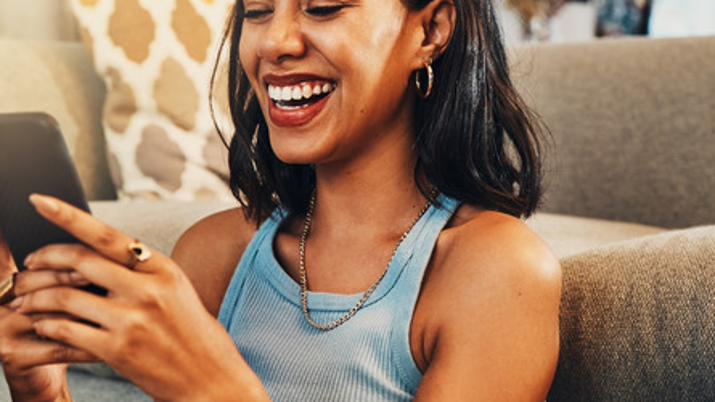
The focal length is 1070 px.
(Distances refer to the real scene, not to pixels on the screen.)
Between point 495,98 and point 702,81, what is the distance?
0.98 meters

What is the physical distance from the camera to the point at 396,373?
0.85 m

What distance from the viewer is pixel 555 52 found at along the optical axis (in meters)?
2.06

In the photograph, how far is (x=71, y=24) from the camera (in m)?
2.95

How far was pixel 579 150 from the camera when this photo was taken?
193cm

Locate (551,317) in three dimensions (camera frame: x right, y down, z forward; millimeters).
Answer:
(151, 90, 821)

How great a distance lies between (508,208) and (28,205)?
0.41 metres

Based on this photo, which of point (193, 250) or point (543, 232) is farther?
point (543, 232)

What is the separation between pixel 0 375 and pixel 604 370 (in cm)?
92

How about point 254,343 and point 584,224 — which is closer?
point 254,343

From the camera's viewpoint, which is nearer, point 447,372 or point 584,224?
point 447,372

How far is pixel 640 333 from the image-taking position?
0.97 m

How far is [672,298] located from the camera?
3.15 feet

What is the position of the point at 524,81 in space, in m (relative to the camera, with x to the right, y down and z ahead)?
(0.32, -0.23, 2.04)

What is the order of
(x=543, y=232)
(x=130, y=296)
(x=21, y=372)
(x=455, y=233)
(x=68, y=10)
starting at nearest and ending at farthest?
1. (x=130, y=296)
2. (x=21, y=372)
3. (x=455, y=233)
4. (x=543, y=232)
5. (x=68, y=10)

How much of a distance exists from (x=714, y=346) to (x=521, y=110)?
0.27 m

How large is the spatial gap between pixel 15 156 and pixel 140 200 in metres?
1.02

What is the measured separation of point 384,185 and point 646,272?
0.88 feet

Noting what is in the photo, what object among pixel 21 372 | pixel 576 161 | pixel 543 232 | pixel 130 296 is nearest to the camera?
pixel 130 296

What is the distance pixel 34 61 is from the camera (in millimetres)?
1813

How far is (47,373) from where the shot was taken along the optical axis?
779mm

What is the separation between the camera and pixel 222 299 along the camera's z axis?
1.01 m

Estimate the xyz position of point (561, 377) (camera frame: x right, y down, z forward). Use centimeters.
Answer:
(20, 17, 101)
